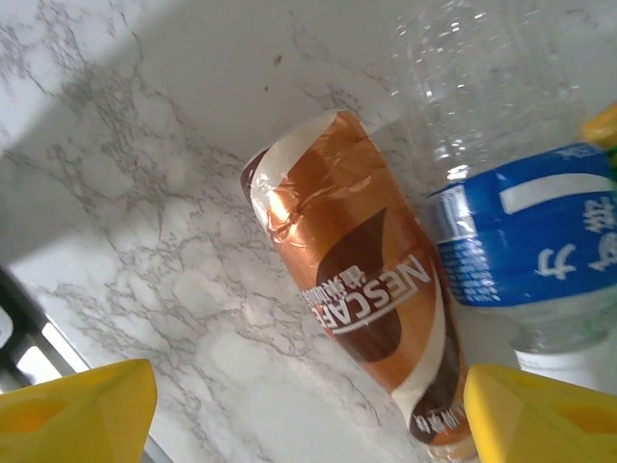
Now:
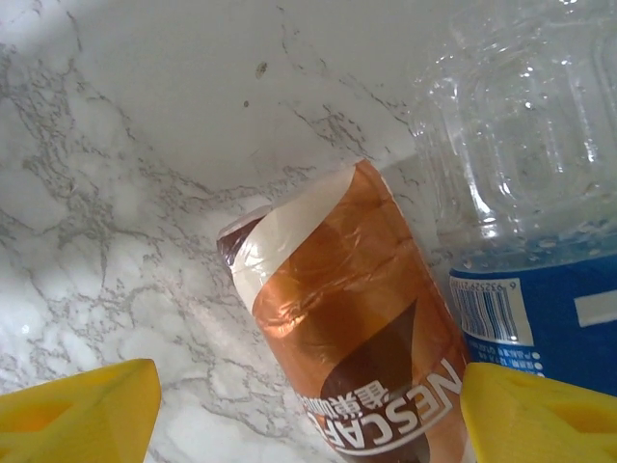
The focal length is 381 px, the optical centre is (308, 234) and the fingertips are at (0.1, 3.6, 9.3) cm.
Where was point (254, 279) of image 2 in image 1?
[264, 196]
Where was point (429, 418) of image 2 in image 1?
[398, 296]
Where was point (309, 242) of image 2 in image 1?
[300, 162]
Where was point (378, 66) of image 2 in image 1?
[368, 49]
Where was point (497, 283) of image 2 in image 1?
[449, 191]
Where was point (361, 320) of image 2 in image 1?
[341, 220]
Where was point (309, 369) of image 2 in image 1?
[306, 261]
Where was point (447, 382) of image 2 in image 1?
[414, 271]
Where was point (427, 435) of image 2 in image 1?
[397, 310]
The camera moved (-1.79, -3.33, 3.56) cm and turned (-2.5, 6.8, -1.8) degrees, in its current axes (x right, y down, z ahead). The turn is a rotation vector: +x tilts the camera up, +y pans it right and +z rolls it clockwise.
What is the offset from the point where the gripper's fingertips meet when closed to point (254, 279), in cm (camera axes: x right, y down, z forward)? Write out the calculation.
Same point in image 1: (264, 196)
Lens distortion: small
Corrected for the turn = (264, 196) rotated by (2.5, -6.8, 1.8) degrees = (218, 176)
Parallax in y = 176 - 279 = -103 px
Pixels from centre = 176 - 234 = -58 px
Depth = (focal length * move down - pixels from centre * move ahead) / parallax = (381 * (-3.33) - (-58) * 3.56) / (-103) = (-1268.73 - (-206.48)) / (-103) = -1062.25 / (-103) = 10.3 cm
Right of the camera = (x - centre x) * depth / focal length = (254 - 308) * 10.3 / 381 = -1.5 cm
Down from the camera = (y - centre y) * depth / focal length = (279 - 234) * 10.3 / 381 = 1.2 cm
Offset = (right, down, depth) - fingertips = (-1.5, 1.2, 10.3) - (0.1, 3.6, 9.3) = (-1.6, -2.4, 1.0) cm
Would closing now pinch that exact spot? no
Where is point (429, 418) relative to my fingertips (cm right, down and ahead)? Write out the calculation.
Same point in image 1: (398, 296)
Lens distortion: small
Corrected for the turn = (398, 296) rotated by (2.5, -6.8, 1.8) degrees = (349, 280)
Parallax in y = 280 - 418 = -138 px
Pixels from centre = 280 - 234 = 46 px
Depth = (focal length * move down - pixels from centre * move ahead) / parallax = (381 * (-3.33) - 46 * 3.56) / (-138) = (-1268.73 - 163.76) / (-138) = -1432.49 / (-138) = 10.4 cm
Right of the camera = (x - centre x) * depth / focal length = (429 - 308) * 10.4 / 381 = 3.3 cm
Down from the camera = (y - centre y) * depth / focal length = (418 - 234) * 10.4 / 381 = 5.0 cm
Offset = (right, down, depth) - fingertips = (3.3, 5.0, 10.4) - (0.1, 3.6, 9.3) = (3.2, 1.4, 1.1) cm
Would closing now pinch that exact spot? maybe
